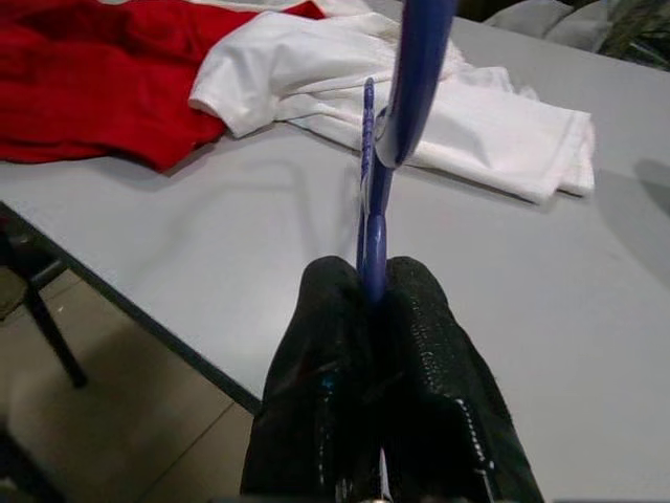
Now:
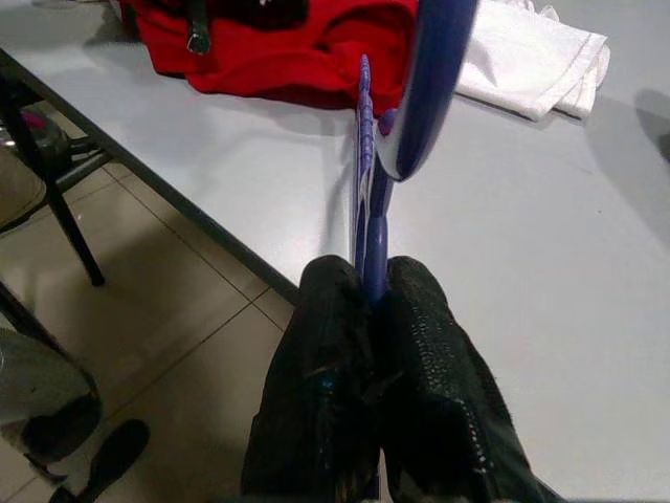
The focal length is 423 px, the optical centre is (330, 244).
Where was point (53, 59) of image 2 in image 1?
[29, 185]
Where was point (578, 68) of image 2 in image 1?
[571, 146]
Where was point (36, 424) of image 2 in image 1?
out of view
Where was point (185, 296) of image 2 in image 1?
[174, 388]
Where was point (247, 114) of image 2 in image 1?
[241, 230]
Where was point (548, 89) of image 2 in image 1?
[546, 170]
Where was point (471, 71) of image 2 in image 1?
[466, 159]
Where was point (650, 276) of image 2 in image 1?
out of view
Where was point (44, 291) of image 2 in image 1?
[18, 399]
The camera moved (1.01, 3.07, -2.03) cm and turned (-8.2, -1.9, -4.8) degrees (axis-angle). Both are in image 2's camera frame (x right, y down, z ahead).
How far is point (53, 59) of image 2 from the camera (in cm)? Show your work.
Same point in image 1: (29, 185)
Lens distortion: small
With the camera's turn undone = (29, 185) rotated by (8.2, 1.9, 4.8) degrees = (48, 99)
Shift in y = 99 − 59 = 40 px
Pixels from centre = 99 − 244 = -145 px
Depth = (focal length × move down − pixels from centre × move ahead) / shift = (423 × 3.07 − (-145) × (-2.03)) / 40 = (1298.61 − 294.35) / 40 = 1004.26 / 40 = 25.1 cm
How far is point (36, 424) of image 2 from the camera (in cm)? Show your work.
Same point in image 1: out of view, so can't triangulate
Estimated depth ≈ 45.9 cm
